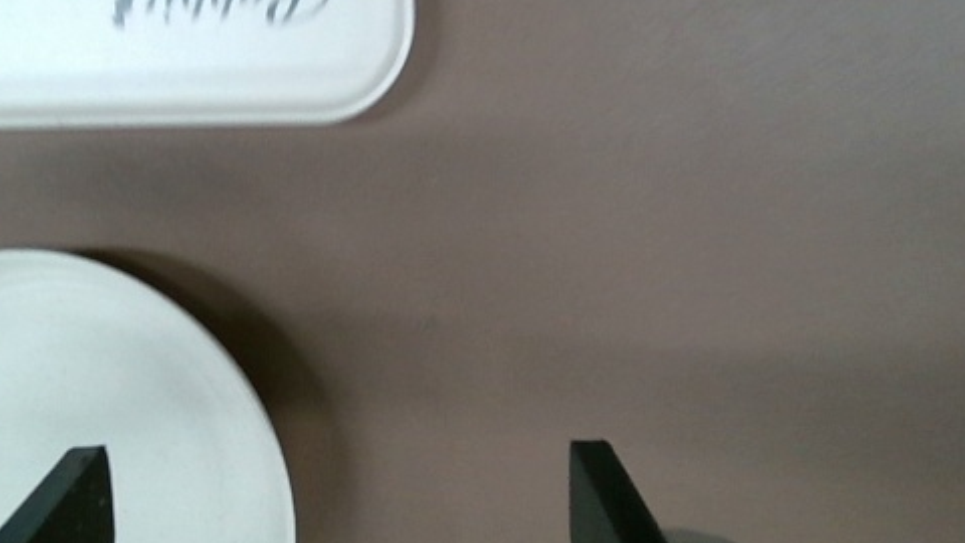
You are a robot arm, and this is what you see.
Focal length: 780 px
Prompt: Is the plate near x=5, y=431 at a distance of less than 12 cm from the tips of the gripper fingers?
Response: no

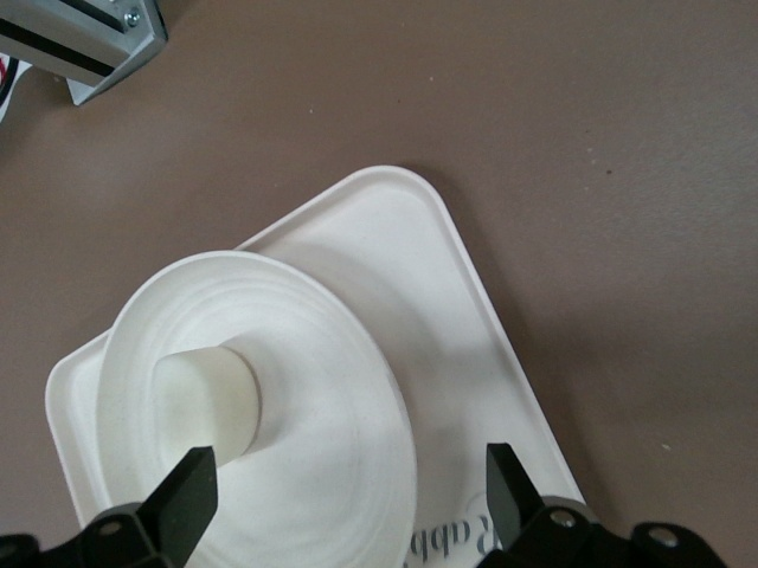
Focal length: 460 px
Prompt: Is the bun near x=210, y=401 at a distance of less than 5.3 cm from the tips of the gripper fingers?
Response: no

